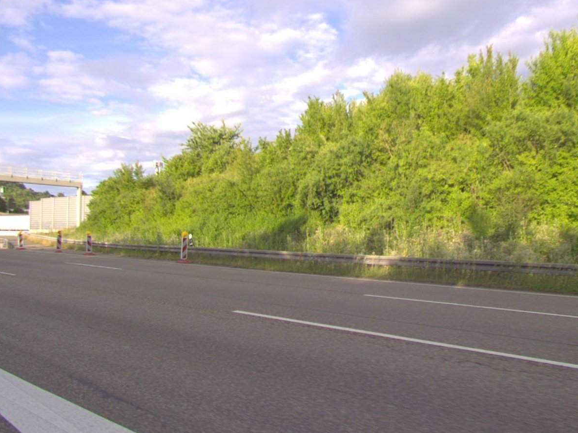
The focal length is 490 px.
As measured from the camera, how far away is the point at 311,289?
1246 centimetres

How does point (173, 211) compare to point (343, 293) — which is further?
point (173, 211)

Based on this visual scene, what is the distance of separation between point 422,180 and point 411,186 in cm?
113

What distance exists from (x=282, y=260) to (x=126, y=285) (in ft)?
29.4

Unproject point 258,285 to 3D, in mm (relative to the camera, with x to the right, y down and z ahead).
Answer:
(-824, 1852, 13501)

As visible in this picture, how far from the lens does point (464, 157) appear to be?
23.6 m

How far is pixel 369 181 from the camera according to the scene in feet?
85.9

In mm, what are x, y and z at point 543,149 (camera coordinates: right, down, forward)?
(11560, -2957, 21050)

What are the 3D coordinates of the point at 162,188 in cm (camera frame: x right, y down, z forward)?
(-1248, -270, 5040)

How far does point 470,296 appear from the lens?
1105 centimetres

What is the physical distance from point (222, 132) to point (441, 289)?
46.6 metres

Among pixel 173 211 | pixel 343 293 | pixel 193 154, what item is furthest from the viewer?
pixel 193 154

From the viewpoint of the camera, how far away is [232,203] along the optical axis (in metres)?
32.4

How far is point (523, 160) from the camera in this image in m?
20.5

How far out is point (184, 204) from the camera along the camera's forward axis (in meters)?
39.5

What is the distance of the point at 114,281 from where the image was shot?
582 inches

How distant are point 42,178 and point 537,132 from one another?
2216 inches

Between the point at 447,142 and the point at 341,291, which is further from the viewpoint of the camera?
the point at 447,142

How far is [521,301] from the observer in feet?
33.3

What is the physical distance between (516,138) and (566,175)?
3500 millimetres

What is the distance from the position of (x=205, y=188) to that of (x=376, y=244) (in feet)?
55.7

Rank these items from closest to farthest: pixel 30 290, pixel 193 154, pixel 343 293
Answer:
pixel 343 293, pixel 30 290, pixel 193 154

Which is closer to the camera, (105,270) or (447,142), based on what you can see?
(105,270)
